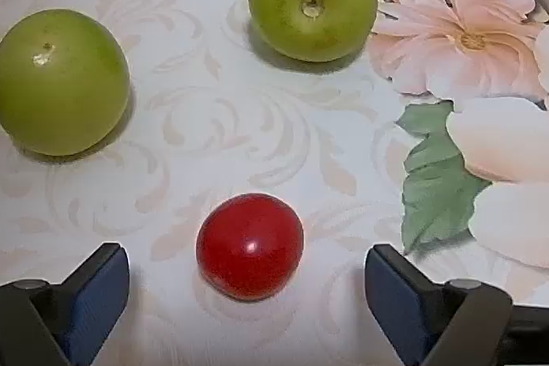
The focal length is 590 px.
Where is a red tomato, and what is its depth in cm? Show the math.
Position in the image: (250, 242)
Endpoints: (221, 291), (278, 199)
Apparent size = √((278 − 221)² + (291 − 199)²) = 108 px
Real size ≈ 3.3 cm
Depth = focal length × real size / apparent size = 590 × 3.3 / 108 = 18.0 cm
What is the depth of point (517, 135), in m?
0.21
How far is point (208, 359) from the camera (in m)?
0.17
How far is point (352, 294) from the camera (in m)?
0.18
